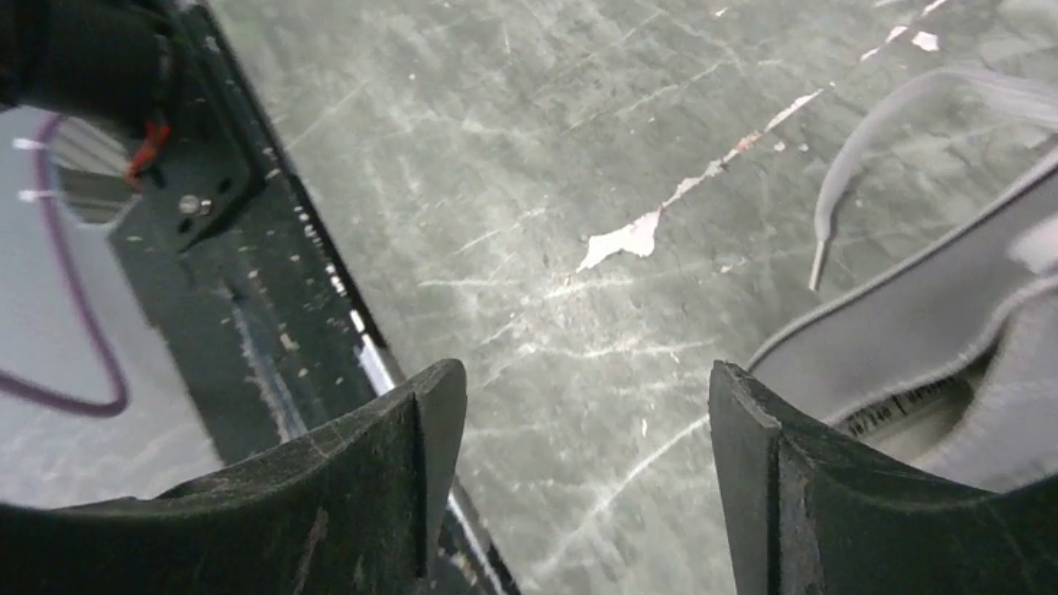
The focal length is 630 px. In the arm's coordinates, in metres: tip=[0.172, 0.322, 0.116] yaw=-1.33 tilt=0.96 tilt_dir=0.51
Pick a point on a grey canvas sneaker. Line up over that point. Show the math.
Grey canvas sneaker: pixel (1042, 317)
Where the gripper would land: (690, 359)
Gap right in the picture ≈ 0.103 m
Gap up in the picture ≈ 0.015 m
Picture right, in the arm's axes = (cos(yaw), sin(yaw)) = (cos(-1.33), sin(-1.33)) = (0.238, -0.971)
Picture up, in the arm's axes = (-sin(yaw), cos(yaw)) = (0.971, 0.238)
Move = gap right * picture right + gap up * picture up = 0.103 * (0.238, -0.971) + 0.015 * (0.971, 0.238) = (0.039, -0.096) m
Goal = tip + move = (0.172, 0.322) + (0.039, -0.096) = (0.211, 0.226) m
Distance to move = sqrt(0.039^2 + (-0.096)^2) = 0.104 m
Lined up before the move (within 0.02 m)? 0.104 >= 0.02, so no
